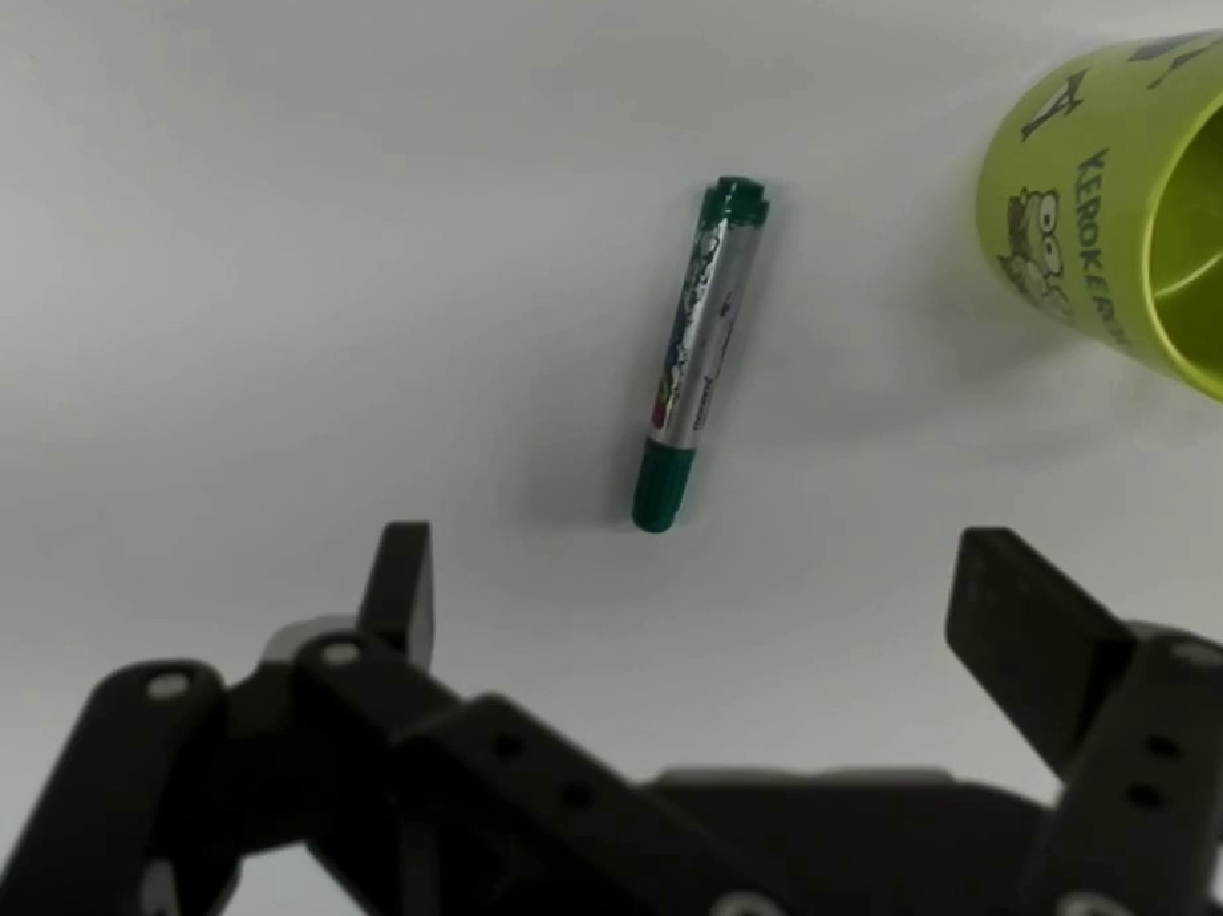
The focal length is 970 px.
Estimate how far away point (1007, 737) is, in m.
0.374
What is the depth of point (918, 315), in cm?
31.9
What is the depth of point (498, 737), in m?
0.093
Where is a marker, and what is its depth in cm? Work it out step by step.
Location: (699, 347)
Edge pixels: (653, 533), (742, 178)
Size in the image = sqrt((742 - 653)^2 + (533 - 178)^2) = 366 px
Actual size ≈ 12.0 cm
Distance = focal length * actual size / size in the image = 970 * 12.0 / 366 = 31.8 cm
